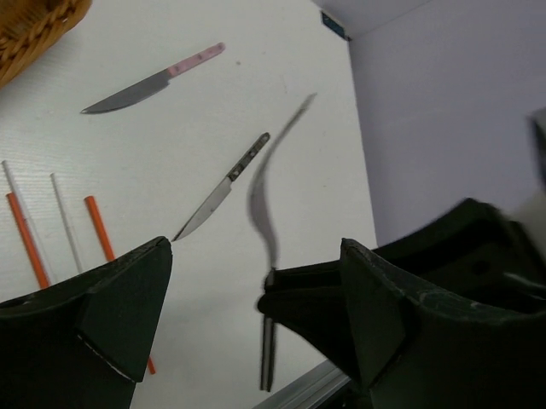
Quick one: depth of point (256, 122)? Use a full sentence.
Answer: In this image, the depth of point (256, 122) is roughly 50.9 centimetres.
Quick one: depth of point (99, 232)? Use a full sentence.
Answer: In this image, the depth of point (99, 232) is roughly 31.6 centimetres.
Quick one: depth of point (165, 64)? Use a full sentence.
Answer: In this image, the depth of point (165, 64) is roughly 40.0 centimetres.
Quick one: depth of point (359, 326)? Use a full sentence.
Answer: In this image, the depth of point (359, 326) is roughly 11.7 centimetres.
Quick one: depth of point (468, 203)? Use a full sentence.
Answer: In this image, the depth of point (468, 203) is roughly 16.1 centimetres.
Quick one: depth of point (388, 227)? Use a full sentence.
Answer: In this image, the depth of point (388, 227) is roughly 80.5 centimetres.
